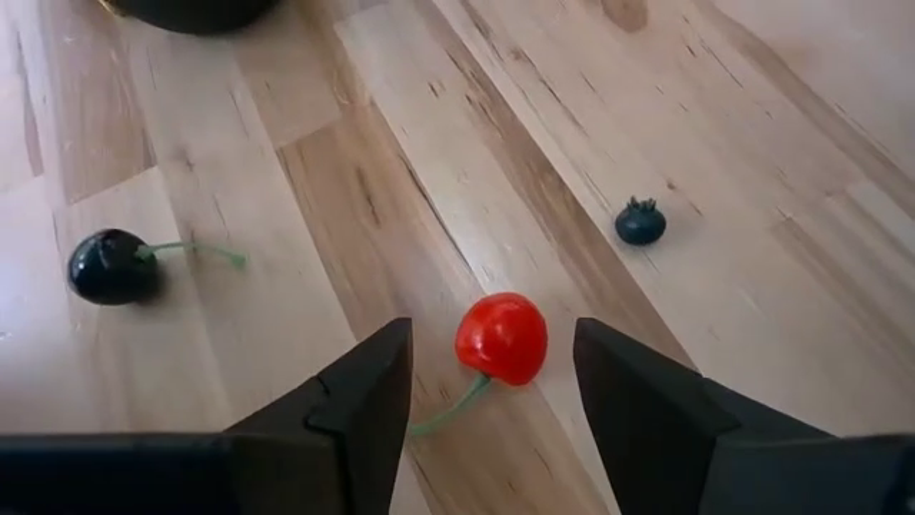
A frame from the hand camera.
1. If the dark cherry at pixel 113,268 should be pushed toward the red toy cherry at pixel 501,339, do the fingers go on its right or left side in the camera image?
left
2. In the camera image, does the dark cherry at pixel 113,268 fail to be on the gripper's right?
yes
